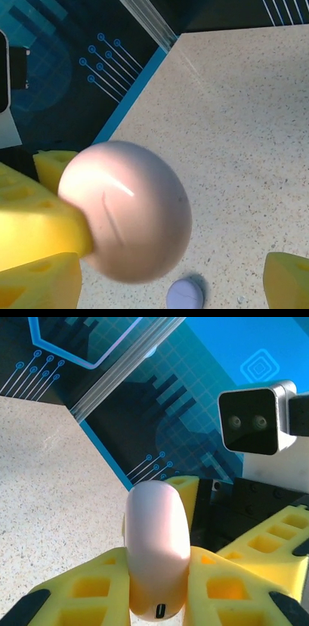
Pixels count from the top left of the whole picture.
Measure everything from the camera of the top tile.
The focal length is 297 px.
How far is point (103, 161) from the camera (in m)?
0.091
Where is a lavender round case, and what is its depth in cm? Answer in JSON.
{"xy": [185, 300], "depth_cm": 35.6}
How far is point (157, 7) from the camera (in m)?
0.706
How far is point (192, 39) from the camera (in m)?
0.685
